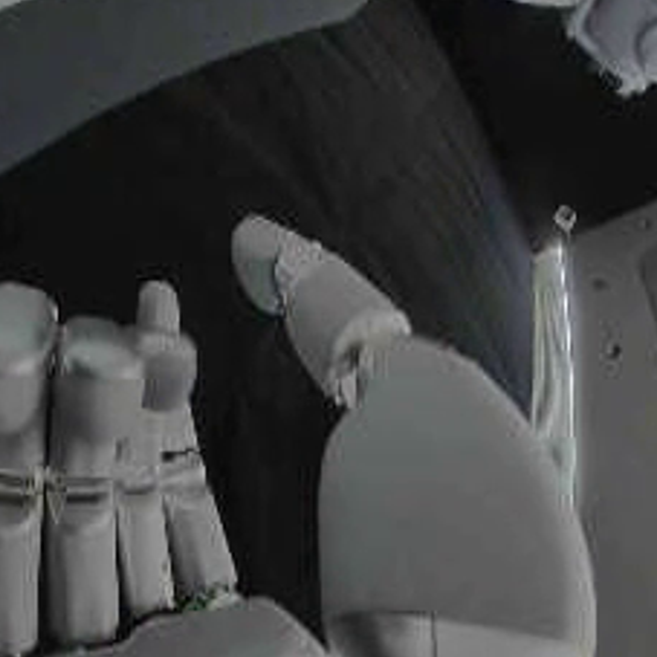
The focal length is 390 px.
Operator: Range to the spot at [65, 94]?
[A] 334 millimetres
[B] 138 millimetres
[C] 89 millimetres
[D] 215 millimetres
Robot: [D] 215 millimetres
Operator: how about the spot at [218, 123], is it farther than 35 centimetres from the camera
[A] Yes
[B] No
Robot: [A] Yes
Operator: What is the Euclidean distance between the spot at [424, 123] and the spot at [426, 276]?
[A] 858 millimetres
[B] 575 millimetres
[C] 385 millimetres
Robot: [A] 858 millimetres
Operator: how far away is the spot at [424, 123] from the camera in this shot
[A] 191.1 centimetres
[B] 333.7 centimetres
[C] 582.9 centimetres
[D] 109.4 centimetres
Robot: [A] 191.1 centimetres
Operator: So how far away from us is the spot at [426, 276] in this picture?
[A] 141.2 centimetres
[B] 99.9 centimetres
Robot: [A] 141.2 centimetres
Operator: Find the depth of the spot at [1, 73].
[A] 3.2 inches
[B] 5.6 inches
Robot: [B] 5.6 inches
